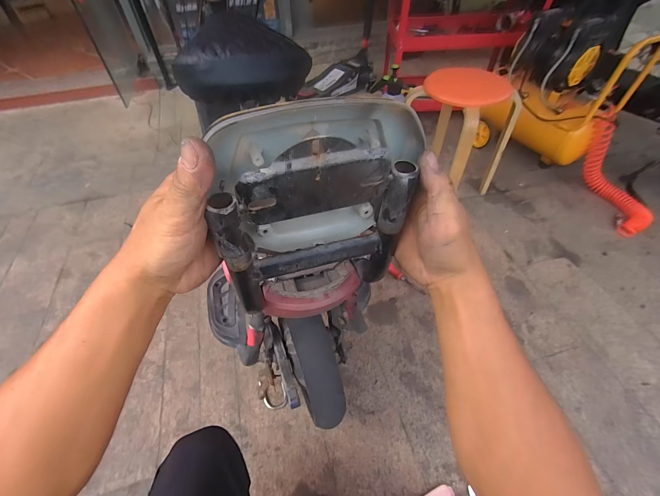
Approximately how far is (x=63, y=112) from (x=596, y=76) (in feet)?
8.63

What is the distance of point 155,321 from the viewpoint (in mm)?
241

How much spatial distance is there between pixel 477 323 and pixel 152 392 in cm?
89.2

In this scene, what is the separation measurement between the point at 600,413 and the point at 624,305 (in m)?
0.35

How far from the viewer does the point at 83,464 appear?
0.704 ft

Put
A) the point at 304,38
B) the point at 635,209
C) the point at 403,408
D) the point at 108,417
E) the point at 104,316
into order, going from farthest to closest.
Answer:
the point at 304,38
the point at 635,209
the point at 403,408
the point at 108,417
the point at 104,316

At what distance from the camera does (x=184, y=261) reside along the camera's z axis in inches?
8.14

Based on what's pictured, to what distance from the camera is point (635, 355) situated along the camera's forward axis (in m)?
0.84

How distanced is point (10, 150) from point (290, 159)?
2.30m

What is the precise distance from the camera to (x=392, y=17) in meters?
1.45

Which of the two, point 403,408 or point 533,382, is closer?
point 533,382

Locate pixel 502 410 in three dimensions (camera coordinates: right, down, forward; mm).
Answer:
(131, 124, 235)

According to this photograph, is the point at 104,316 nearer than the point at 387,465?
Yes

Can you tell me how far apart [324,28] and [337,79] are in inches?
23.13

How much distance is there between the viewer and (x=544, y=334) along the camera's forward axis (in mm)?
899

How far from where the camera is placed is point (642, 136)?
1330 mm

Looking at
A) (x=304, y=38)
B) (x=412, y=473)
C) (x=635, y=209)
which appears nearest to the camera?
(x=412, y=473)

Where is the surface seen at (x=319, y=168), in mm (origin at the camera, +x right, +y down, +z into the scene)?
(-8, -54, 210)

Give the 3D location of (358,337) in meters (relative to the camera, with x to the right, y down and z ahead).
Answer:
(0.084, 0.265, 0.912)

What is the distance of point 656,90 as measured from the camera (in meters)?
1.12

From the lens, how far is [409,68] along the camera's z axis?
6.636 feet

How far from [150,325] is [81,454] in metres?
0.10

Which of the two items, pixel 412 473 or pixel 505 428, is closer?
pixel 505 428
